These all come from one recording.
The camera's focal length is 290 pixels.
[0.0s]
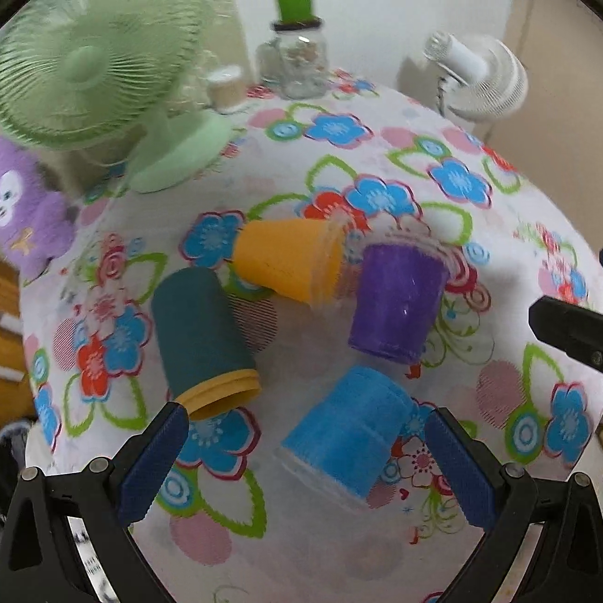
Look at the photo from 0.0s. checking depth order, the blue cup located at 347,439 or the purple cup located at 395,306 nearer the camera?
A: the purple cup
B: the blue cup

B: the blue cup

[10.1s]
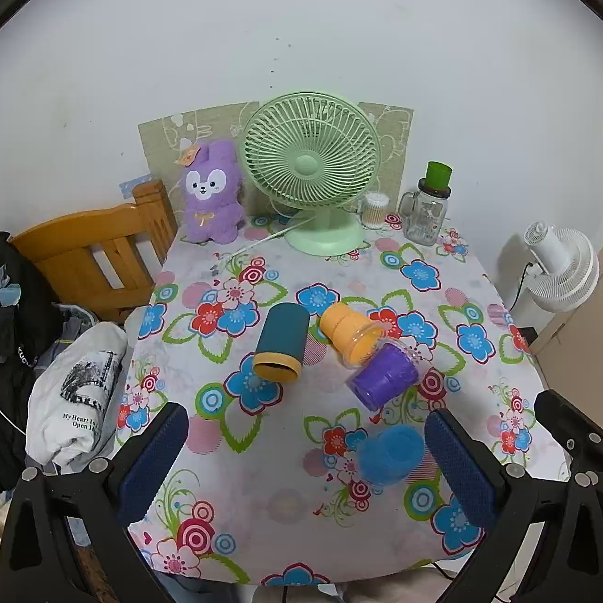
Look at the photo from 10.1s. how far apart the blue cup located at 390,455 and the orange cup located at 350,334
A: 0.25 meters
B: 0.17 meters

B: 0.17 meters

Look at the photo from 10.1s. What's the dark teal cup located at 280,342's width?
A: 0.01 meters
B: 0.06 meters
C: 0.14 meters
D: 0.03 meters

B: 0.06 meters

